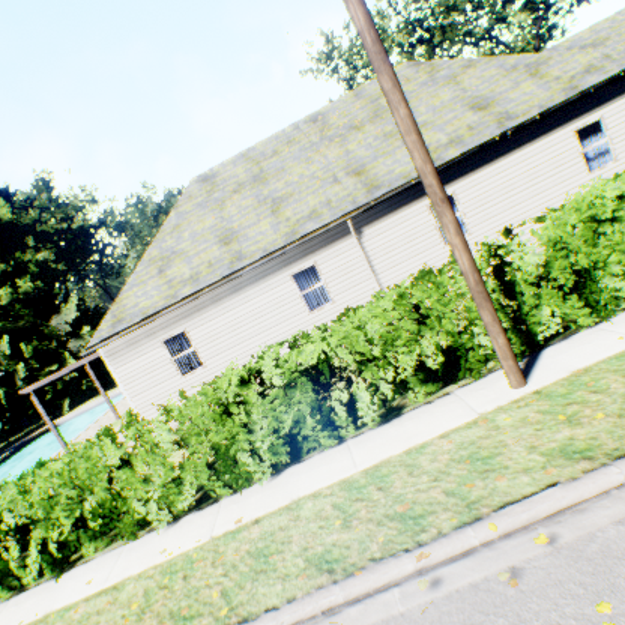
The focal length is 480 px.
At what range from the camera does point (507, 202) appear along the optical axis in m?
16.5

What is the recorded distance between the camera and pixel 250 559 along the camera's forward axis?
5.40 metres

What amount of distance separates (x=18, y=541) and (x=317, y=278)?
37.7 feet

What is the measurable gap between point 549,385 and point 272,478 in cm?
414

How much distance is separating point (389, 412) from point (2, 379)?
41894mm

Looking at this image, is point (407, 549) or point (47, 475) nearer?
point (407, 549)

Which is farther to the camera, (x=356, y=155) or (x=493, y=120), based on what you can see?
(x=356, y=155)

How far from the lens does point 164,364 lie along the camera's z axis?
1650 cm

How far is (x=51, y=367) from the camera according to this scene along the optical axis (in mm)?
38165

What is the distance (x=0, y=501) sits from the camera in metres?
7.39

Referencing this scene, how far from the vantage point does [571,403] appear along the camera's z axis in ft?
18.4

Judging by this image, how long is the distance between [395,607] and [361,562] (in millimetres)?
617

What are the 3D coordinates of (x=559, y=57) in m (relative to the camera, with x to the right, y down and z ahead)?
(8.18, -8.42, 17.44)

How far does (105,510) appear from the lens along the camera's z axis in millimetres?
7211

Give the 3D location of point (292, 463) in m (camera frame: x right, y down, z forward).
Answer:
(-0.34, 2.44, 7.53)

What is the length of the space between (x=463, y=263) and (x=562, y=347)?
2191 mm

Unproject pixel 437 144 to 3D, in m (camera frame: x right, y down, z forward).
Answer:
(4.06, -5.43, 16.65)

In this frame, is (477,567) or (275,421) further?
(275,421)

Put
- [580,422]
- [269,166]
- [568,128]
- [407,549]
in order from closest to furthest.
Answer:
[407,549]
[580,422]
[568,128]
[269,166]

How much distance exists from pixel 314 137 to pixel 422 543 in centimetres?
1765

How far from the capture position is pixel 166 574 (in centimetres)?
592

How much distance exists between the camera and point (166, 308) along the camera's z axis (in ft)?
52.8

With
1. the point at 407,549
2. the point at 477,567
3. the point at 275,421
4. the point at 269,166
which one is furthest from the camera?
the point at 269,166
